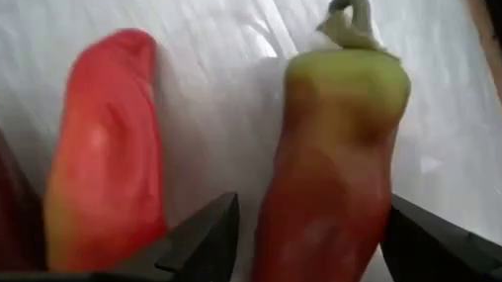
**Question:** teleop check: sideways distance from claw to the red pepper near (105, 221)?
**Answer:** left 4.9 centimeters

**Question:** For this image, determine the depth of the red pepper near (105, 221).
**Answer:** 7.2 centimeters

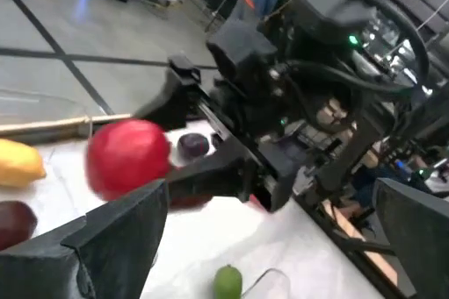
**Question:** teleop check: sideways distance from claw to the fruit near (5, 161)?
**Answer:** left 28.6 centimeters

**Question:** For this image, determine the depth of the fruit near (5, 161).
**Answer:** 32.3 centimeters

